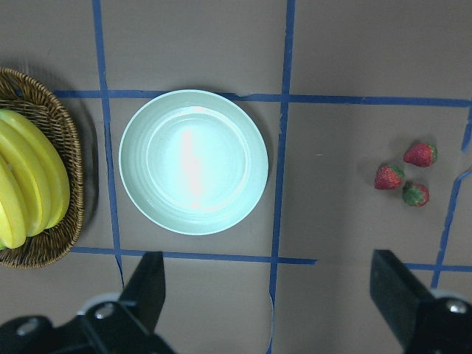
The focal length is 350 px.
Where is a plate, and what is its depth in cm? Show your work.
Position in the image: (194, 164)
Opposite edges: (125, 128), (260, 196)
Apparent size = √((260 - 125)² + (196 - 128)²) = 151 px
True size ≈ 19.7 cm
Distance from the camera = focal length · true size / apparent size = 350 · 19.7 / 151 = 45.7 cm
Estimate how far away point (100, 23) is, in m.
0.430
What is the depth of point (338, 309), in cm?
53.1
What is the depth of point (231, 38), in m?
0.427
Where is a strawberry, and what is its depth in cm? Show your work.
Position in the image: (422, 155)
Opposite edges: (420, 143), (420, 166)
Apparent size = 166 - 143 = 23 px
True size ≈ 2.9 cm
Distance from the camera = focal length · true size / apparent size = 350 · 2.9 / 23 = 44.1 cm
